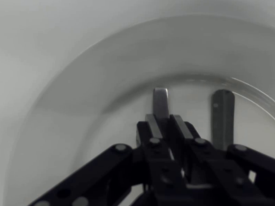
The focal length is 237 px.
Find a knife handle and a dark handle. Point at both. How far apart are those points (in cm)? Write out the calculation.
Knife handle: at (160, 102), depth ≈ 17.2 cm
Dark handle: at (222, 120), depth ≈ 17.1 cm
Offset across the image ≈ 4.7 cm
Depth offset = 17.2 − 17.1 = 0.1 cm
Straight-line distance = √(offset across the image² + depth offset²) = √(4.7² + 0.1²) = 4.7 cm
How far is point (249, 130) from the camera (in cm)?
17.3
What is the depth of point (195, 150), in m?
0.115
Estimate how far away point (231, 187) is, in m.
0.083
